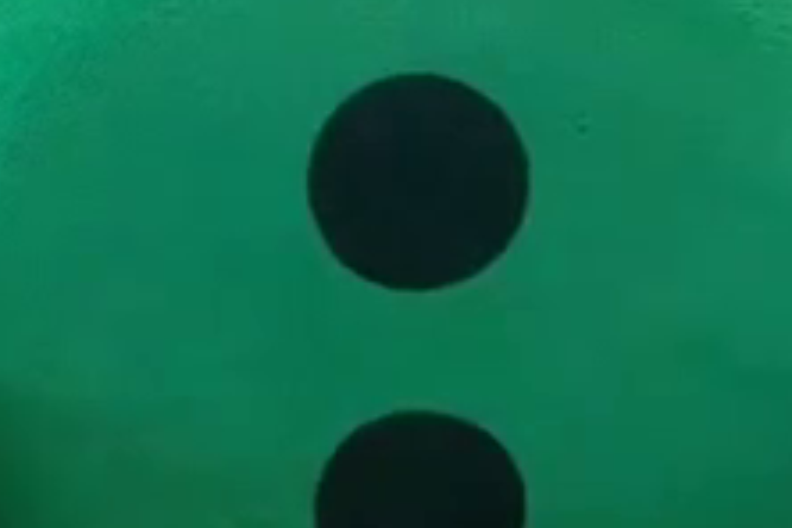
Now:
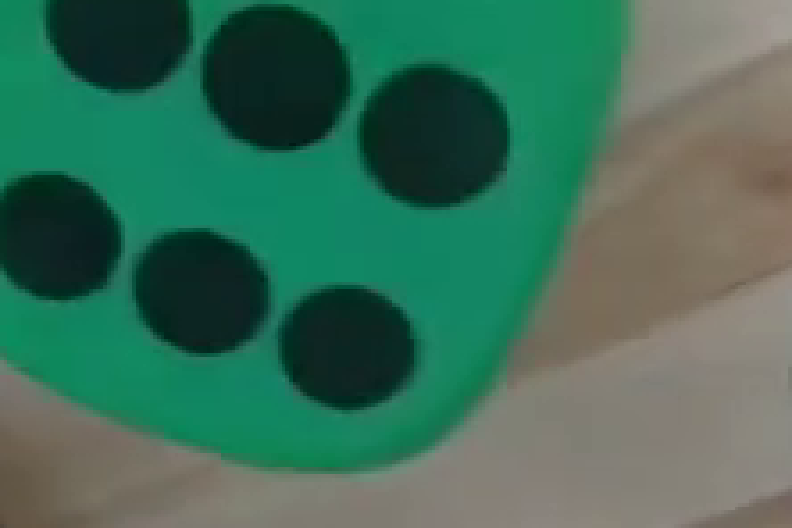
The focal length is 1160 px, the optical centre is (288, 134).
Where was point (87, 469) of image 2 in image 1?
out of view
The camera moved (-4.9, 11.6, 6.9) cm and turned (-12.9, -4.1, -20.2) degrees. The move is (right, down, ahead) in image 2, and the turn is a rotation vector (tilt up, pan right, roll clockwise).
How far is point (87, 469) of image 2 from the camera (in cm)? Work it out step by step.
Match in image 1: out of view, so can't triangulate
Depth ≈ 25.2 cm
